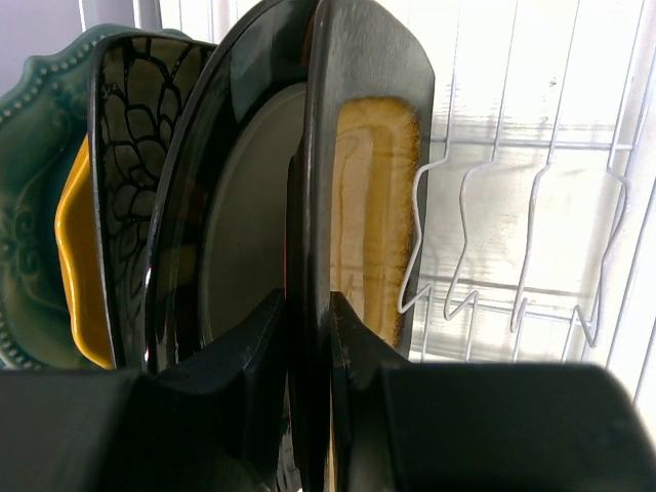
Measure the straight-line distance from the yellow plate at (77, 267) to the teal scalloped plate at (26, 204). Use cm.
4.3cm
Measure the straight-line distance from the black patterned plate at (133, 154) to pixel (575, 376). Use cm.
12.8cm
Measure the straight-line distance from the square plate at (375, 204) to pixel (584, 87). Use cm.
15.0cm
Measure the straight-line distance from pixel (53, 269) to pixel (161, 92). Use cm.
10.5cm
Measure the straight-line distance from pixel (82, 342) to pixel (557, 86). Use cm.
29.0cm
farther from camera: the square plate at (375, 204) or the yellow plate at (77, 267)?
The farther one is the square plate.
